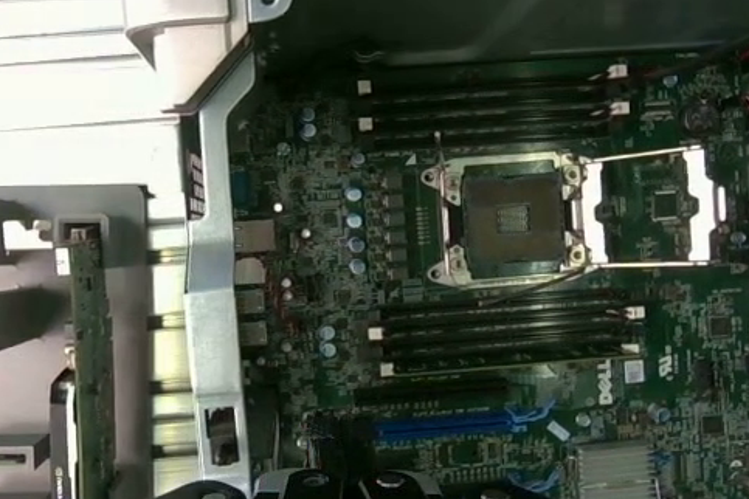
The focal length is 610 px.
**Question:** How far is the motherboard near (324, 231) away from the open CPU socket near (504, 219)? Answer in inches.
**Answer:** Straight line: 4.1 inches.

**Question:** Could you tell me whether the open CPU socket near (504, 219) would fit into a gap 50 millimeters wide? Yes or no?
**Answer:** no

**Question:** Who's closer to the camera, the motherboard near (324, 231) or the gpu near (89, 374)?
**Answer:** That's the gpu.

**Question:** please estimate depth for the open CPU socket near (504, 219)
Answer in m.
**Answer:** About 0.350 meters from the camera.

